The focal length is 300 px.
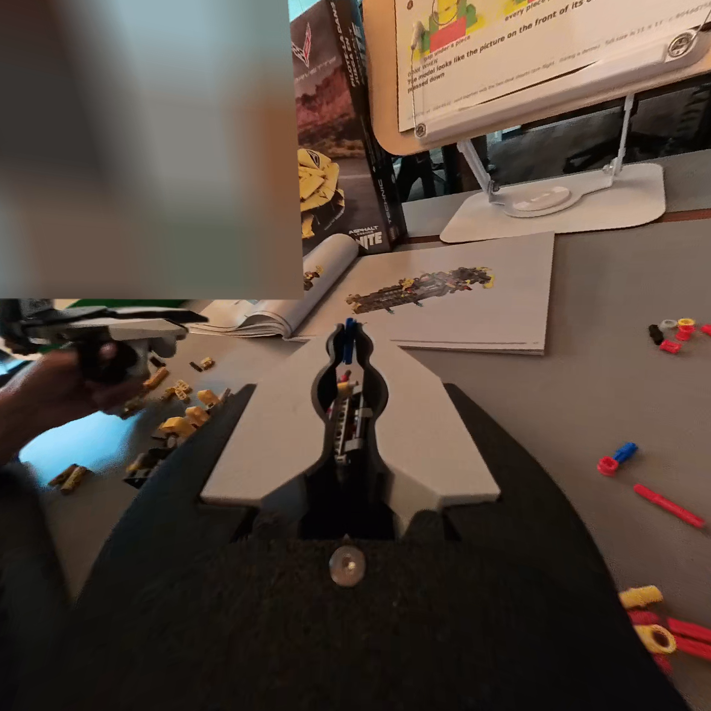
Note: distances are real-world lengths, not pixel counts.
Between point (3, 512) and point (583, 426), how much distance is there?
487 mm

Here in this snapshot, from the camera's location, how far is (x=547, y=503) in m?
0.063

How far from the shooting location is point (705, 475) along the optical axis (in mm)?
146

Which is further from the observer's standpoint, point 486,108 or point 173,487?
point 486,108

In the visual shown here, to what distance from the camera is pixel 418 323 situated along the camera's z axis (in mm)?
303

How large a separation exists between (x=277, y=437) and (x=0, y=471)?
1.603ft

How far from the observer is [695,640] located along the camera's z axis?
0.111 metres

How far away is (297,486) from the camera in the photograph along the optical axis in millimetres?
67

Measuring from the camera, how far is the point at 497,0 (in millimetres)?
263

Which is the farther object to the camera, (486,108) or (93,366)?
(93,366)

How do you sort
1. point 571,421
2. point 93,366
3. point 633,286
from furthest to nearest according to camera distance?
1. point 93,366
2. point 633,286
3. point 571,421

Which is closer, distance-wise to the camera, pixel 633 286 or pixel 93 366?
pixel 633 286

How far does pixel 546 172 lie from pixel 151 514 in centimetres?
271.1

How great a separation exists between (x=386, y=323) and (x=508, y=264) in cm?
14.4

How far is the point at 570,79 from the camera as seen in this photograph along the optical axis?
239mm

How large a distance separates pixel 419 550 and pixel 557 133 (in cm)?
355.2

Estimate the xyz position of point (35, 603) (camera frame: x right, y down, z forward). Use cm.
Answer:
(-21.2, 16.5, 19.9)

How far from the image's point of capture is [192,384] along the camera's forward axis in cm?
37.0

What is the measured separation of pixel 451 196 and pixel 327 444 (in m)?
0.577

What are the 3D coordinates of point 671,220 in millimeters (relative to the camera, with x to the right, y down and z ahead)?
(299, -128, 289)

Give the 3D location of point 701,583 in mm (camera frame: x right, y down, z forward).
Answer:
(138, 91, 121)

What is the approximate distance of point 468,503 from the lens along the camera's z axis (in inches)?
2.48

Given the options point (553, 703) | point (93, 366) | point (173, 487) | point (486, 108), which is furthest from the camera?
point (93, 366)
